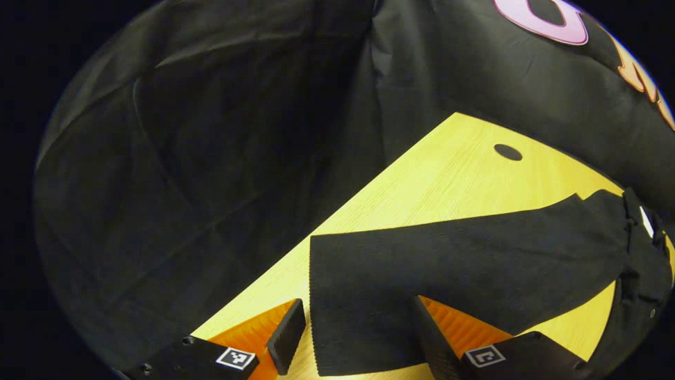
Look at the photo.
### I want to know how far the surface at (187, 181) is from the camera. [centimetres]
32.7 cm

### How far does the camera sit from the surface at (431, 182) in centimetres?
21.9 cm

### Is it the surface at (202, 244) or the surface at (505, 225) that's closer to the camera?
the surface at (505, 225)

